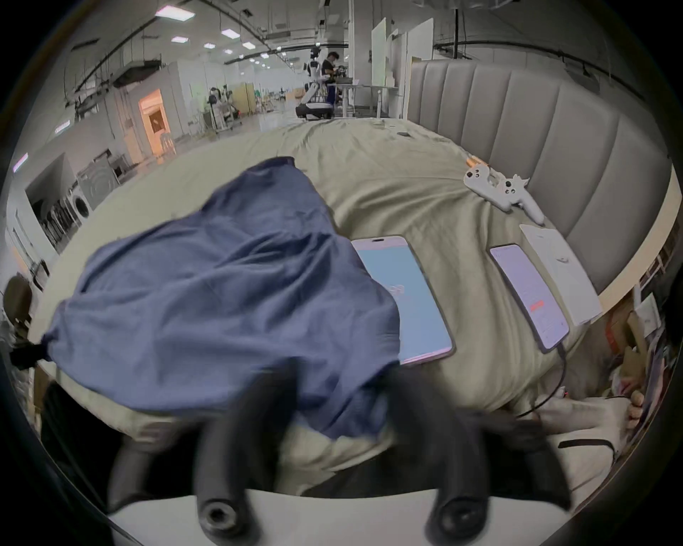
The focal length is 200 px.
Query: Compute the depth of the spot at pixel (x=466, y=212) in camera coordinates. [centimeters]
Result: It's roughly 28.9 centimeters from the lens.
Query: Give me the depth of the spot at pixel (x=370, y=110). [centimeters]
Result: The spot at pixel (x=370, y=110) sits about 380.2 centimeters away.
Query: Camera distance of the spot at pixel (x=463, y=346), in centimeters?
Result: About 16.0 centimeters from the camera.
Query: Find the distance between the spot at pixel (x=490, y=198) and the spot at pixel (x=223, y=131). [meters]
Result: Approximately 5.863 meters.
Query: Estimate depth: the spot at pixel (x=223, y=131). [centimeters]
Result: The depth is 371.3 centimeters.
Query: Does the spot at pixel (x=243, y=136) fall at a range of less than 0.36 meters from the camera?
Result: no
